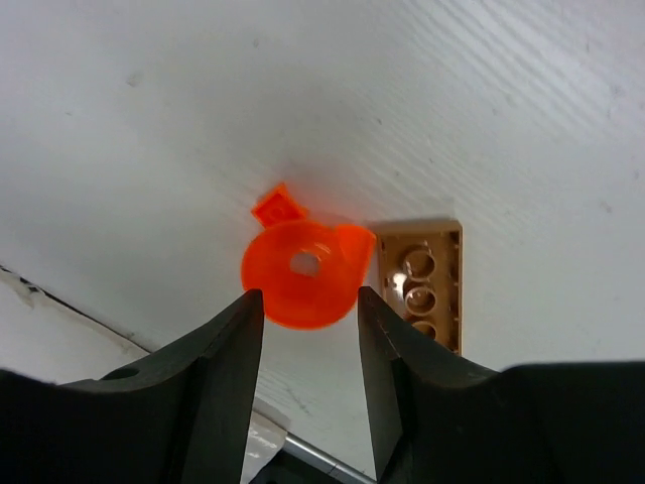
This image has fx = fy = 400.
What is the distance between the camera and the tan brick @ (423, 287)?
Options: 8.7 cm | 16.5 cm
16.5 cm

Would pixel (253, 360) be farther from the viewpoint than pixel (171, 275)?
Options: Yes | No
No

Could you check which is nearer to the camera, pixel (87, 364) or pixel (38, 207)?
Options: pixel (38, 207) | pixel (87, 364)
pixel (38, 207)

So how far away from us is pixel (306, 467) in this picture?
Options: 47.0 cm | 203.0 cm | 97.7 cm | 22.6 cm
22.6 cm

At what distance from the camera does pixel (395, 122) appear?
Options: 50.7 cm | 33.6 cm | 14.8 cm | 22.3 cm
14.8 cm

